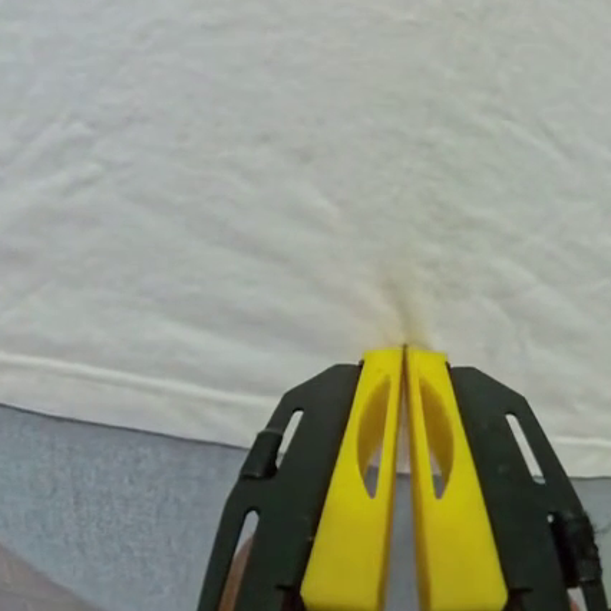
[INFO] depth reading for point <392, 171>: 18.2 centimetres
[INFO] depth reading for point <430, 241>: 18.6 centimetres
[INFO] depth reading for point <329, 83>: 17.7 centimetres
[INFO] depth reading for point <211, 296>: 18.1 centimetres
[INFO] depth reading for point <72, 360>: 17.7 centimetres
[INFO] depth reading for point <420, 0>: 17.5 centimetres
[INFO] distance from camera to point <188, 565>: 19.2 centimetres
